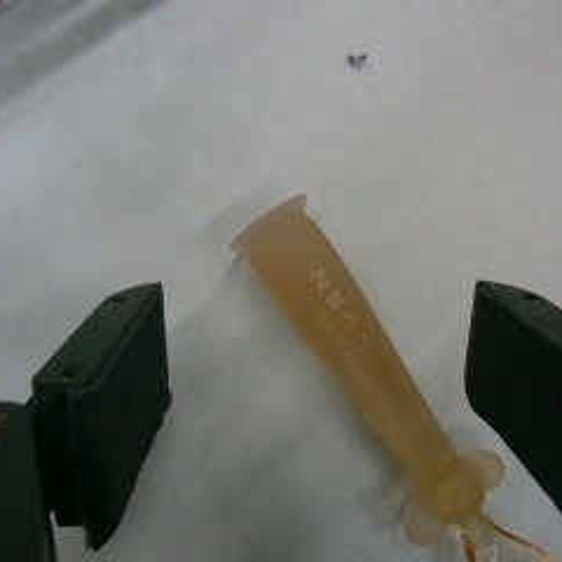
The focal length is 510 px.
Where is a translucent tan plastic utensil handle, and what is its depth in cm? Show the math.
Pixel: (293, 258)
Opposite edges: (266, 217), (458, 519)
Size in the image = √((458 - 266)² + (519 - 217)²) = 358 px
Physical size ≈ 7.9 cm
Depth = focal length × physical size / size in the image = 510 × 7.9 / 358 = 11.3 cm
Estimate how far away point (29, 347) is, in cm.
11.4
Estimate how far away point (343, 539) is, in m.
0.114
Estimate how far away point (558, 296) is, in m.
0.134
